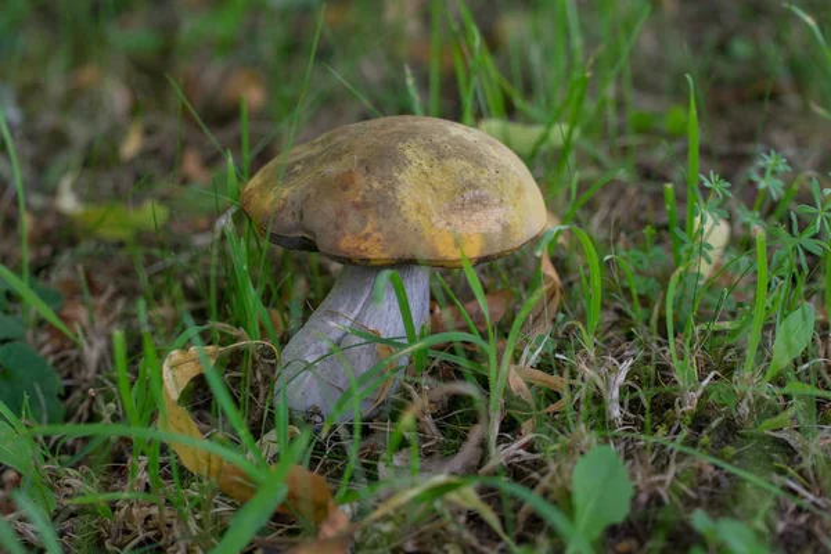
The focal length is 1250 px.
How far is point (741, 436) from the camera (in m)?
0.447
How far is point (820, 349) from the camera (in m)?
0.489
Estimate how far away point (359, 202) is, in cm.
44.7
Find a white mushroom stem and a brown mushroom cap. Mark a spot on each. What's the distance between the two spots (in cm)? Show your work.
White mushroom stem: pixel (334, 341), depth ≈ 49.6 cm
Brown mushroom cap: pixel (399, 194), depth ≈ 44.9 cm
Offset across the image ≈ 6.1 cm
Depth offset = 49.6 - 44.9 = 4.7 cm
Distance = sqrt(offset across the image^2 + depth offset^2) = sqrt(6.1^2 + 4.7^2) = 7.7 cm
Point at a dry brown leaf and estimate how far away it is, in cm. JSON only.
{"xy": [215, 466], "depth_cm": 43.5}
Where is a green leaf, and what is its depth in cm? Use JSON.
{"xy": [600, 492], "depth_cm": 40.2}
